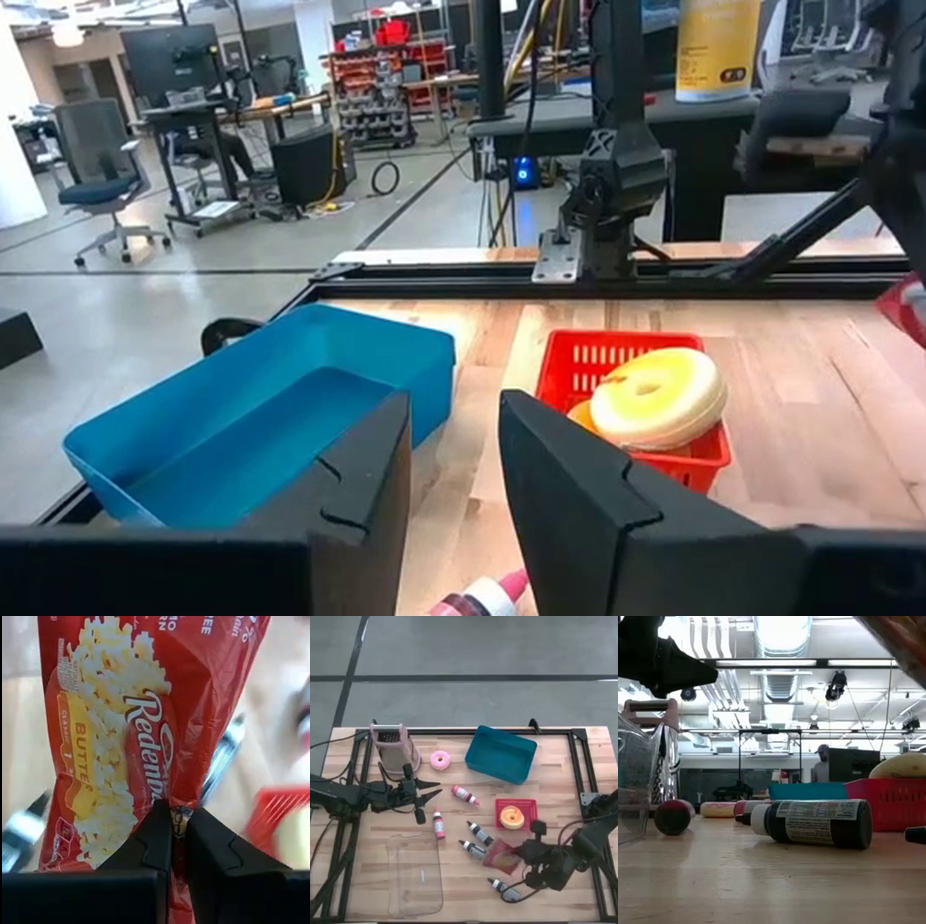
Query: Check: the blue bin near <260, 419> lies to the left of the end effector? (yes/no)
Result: yes
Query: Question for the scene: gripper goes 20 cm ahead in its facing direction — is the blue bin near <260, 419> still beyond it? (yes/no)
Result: yes
